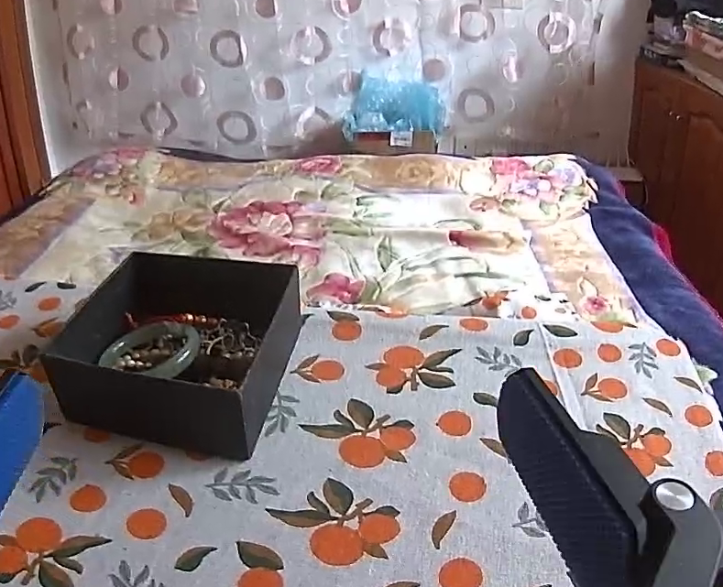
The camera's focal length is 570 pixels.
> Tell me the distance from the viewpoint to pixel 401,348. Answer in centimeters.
39.6
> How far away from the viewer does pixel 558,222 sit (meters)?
1.214
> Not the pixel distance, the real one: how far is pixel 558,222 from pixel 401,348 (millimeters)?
938
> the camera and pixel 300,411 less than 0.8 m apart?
Yes.
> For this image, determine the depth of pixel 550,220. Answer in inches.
48.2
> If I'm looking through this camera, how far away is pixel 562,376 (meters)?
0.366
